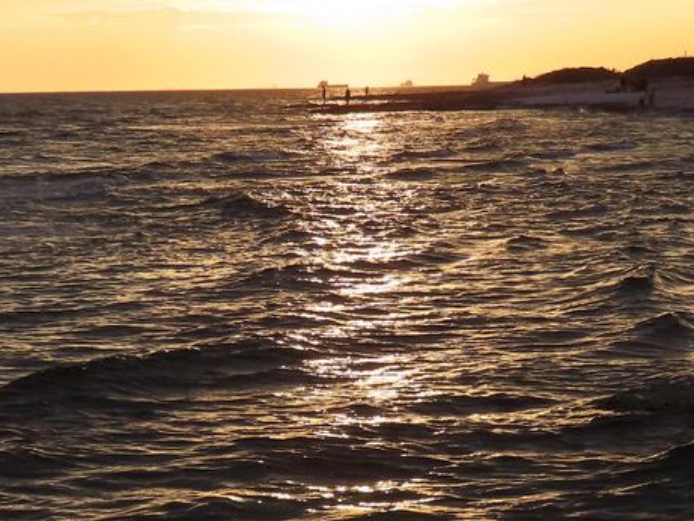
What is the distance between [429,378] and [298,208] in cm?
2818

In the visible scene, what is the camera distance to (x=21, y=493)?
12.6m

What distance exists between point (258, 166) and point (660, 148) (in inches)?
936

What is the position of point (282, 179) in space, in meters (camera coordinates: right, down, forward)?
(-3.23, -3.99, 59.80)

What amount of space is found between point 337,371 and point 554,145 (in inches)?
2517

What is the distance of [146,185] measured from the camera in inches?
2161

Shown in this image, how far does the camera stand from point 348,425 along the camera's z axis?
15.0m

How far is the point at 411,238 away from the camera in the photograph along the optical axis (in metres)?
35.9

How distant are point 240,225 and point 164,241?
16.8ft

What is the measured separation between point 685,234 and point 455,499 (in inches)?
933

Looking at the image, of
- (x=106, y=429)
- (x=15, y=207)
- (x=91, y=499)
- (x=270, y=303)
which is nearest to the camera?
(x=91, y=499)

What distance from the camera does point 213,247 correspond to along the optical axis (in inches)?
1336

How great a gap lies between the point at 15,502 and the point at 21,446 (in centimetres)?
200

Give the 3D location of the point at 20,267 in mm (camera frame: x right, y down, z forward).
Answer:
(-8046, 171, 29523)

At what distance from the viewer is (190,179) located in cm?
5913

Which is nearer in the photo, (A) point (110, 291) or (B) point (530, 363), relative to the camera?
(B) point (530, 363)

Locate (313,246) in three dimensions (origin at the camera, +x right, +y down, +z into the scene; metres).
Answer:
(-0.94, -0.40, 33.90)

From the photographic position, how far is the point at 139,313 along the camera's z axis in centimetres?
2307

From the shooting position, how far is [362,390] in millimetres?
16853

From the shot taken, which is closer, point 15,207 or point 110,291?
point 110,291

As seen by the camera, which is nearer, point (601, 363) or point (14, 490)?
point (14, 490)

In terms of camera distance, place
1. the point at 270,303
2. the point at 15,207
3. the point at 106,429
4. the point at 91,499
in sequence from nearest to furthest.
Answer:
the point at 91,499 < the point at 106,429 < the point at 270,303 < the point at 15,207

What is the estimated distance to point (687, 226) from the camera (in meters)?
35.8
